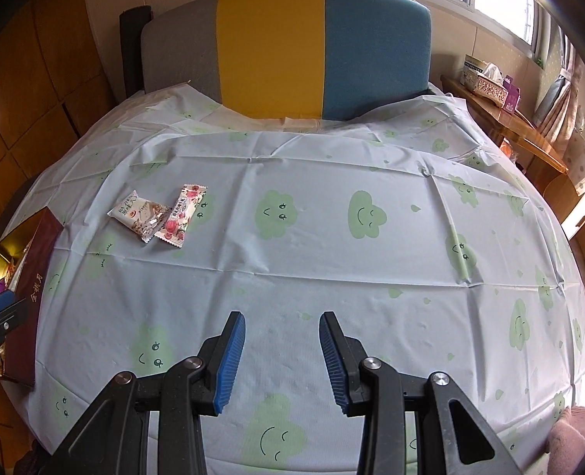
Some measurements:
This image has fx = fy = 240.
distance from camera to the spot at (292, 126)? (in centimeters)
72.1 cm
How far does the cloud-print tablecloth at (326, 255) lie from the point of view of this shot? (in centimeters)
22.6 cm
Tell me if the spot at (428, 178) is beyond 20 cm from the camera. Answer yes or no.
yes
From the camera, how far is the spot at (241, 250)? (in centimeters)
22.9 cm
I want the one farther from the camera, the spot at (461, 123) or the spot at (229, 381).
the spot at (461, 123)
